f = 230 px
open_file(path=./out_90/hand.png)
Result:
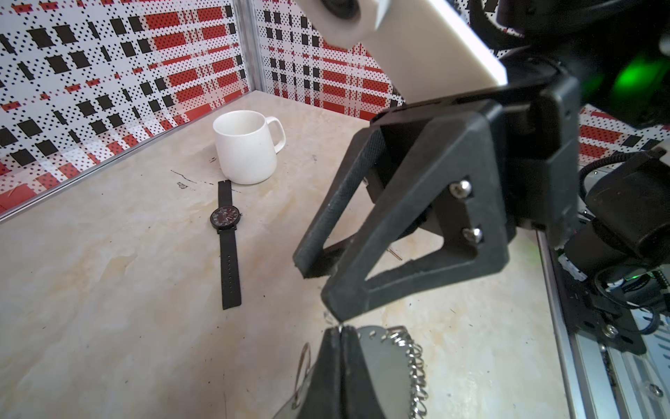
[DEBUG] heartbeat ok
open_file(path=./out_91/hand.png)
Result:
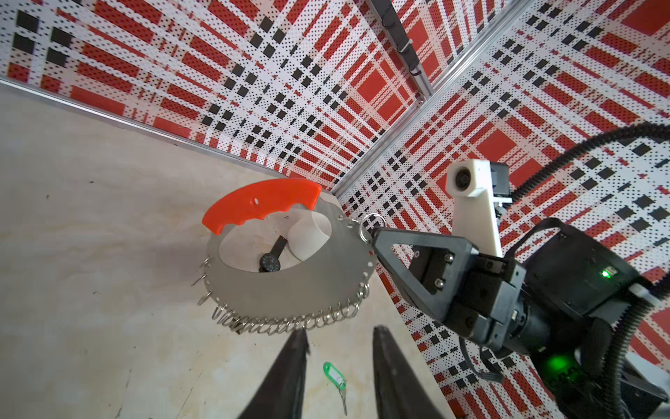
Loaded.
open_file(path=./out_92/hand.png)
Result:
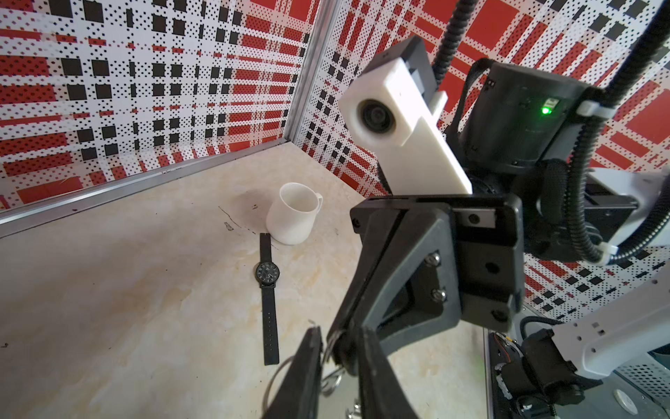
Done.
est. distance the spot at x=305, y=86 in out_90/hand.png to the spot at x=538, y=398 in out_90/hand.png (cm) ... 73.2
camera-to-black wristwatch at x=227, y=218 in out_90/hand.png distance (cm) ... 34.4
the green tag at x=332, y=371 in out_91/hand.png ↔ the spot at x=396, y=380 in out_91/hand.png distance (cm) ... 39.9
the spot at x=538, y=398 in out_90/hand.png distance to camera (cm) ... 22.6
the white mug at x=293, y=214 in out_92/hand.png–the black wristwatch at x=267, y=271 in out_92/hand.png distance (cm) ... 10.3
